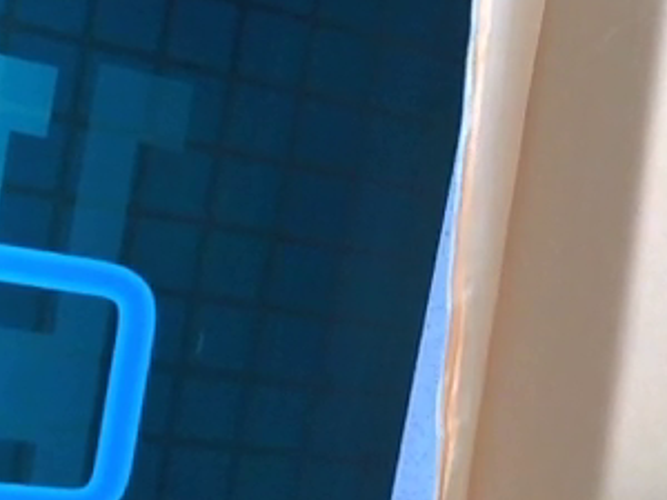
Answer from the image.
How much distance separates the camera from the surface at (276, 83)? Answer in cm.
Approximately 45.3 cm
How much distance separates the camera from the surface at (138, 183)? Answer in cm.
Approximately 44.3 cm
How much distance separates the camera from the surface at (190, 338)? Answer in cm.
Approximately 45.1 cm
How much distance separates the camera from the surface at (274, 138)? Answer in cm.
Approximately 45.4 cm
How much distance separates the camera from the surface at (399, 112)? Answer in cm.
Approximately 46.6 cm
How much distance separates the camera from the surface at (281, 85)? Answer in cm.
Approximately 45.4 cm
